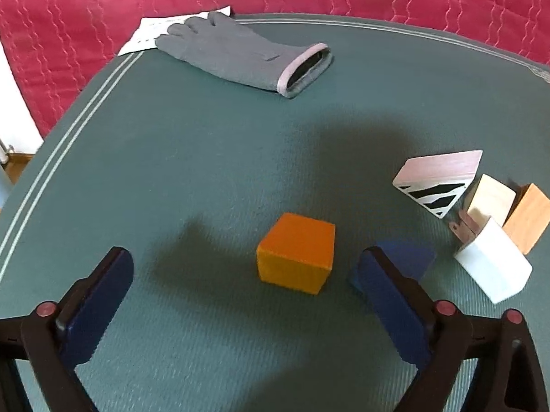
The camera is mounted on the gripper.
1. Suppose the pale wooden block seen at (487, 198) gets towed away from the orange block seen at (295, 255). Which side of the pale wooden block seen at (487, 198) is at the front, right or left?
Right.
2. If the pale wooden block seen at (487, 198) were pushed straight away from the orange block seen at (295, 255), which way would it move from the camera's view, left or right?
Right.
